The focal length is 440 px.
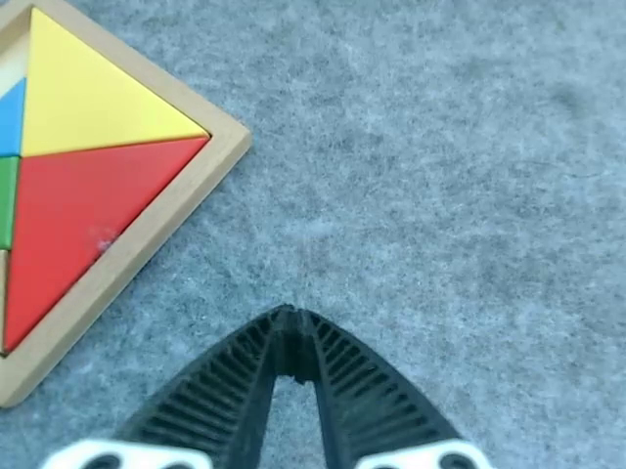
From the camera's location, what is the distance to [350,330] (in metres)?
0.149

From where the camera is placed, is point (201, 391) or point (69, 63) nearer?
point (201, 391)

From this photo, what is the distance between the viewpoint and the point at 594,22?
182 millimetres

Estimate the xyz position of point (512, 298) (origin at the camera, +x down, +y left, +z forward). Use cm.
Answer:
(2.2, -6.4, 15.1)

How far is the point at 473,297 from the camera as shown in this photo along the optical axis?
0.151 meters

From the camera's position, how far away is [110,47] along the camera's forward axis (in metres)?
0.174

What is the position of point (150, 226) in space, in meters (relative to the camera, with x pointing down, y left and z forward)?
(-0.003, 0.060, 0.152)

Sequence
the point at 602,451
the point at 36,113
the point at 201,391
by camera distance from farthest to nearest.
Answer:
the point at 36,113, the point at 602,451, the point at 201,391

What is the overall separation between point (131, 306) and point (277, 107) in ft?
0.300

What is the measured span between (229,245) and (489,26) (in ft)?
0.453

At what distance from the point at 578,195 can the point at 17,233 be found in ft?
0.646

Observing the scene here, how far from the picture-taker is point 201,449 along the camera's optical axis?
79mm

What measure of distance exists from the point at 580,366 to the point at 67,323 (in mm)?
166

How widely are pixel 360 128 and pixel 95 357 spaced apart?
12.4 centimetres

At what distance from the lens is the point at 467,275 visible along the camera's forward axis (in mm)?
153

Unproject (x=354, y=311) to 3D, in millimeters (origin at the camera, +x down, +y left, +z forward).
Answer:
(26, -10, 151)

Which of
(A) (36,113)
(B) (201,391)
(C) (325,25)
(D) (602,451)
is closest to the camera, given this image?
(B) (201,391)

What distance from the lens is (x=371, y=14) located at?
18.6cm

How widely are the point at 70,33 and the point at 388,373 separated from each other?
17.8cm

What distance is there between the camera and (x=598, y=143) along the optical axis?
0.166 m

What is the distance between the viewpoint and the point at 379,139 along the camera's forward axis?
169mm

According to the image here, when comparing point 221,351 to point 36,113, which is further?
point 36,113

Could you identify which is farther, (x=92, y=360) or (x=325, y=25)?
(x=325, y=25)
